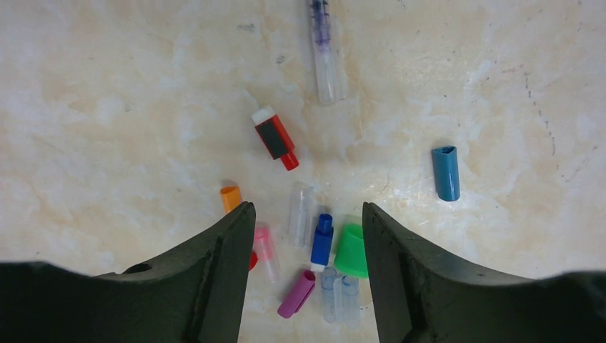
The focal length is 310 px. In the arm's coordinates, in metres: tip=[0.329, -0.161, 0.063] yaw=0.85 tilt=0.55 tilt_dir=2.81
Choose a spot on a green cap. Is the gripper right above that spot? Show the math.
Green cap: at (350, 260)
Where the gripper would land: (326, 173)
Error right in the image: about 0.019 m
Error up in the image: about -0.053 m
Image right, in the arm's axes = (cos(yaw), sin(yaw)) = (cos(0.85), sin(0.85)) = (0.660, 0.751)
Image up, in the arm's axes = (-sin(yaw), cos(yaw)) = (-0.751, 0.660)
Move = error right * image right + error up * image up = 0.019 * (0.660, 0.751) + (-0.053) * (-0.751, 0.660) = (0.052, -0.021) m
New position = tip + move = (0.329, -0.161) + (0.052, -0.021) = (0.381, -0.182) m
Distance to move = sqrt(0.052^2 + (-0.021)^2) = 0.056 m
Lined up (within 0.02 m)? 0.056 >= 0.02, so no
